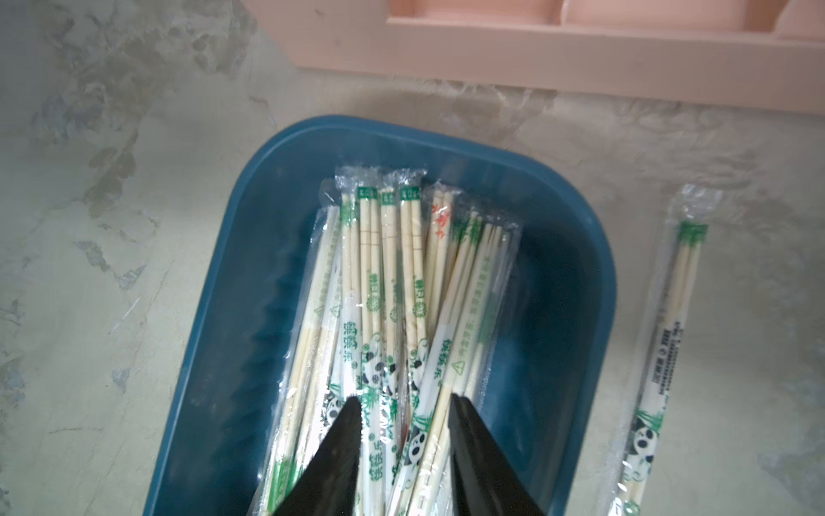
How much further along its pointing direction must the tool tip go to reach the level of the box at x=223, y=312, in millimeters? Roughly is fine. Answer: 56 millimeters
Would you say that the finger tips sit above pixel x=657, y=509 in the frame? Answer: yes
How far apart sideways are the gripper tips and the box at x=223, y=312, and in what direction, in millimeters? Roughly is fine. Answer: left: 94 millimeters
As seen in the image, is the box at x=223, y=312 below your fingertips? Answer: no
